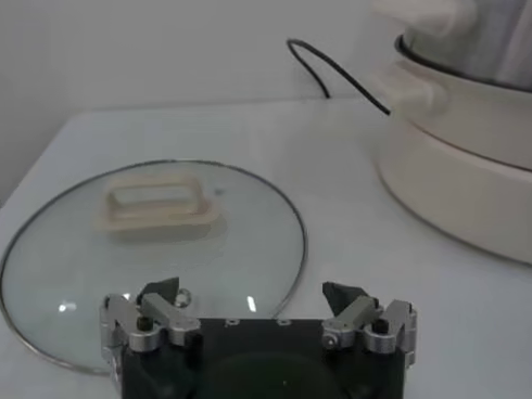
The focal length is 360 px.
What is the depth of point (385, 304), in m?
0.280
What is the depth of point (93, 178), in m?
0.431
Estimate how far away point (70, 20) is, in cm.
52.1
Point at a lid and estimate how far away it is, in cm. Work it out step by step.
Location: (150, 255)
Edges: (0, 307), (295, 209)
Size in the image = sqrt((295 - 0)^2 + (307 - 209)^2) = 311 px
Actual size ≈ 27.6 cm
Distance = focal length * actual size / size in the image = 360 * 27.6 / 311 = 31.9 cm
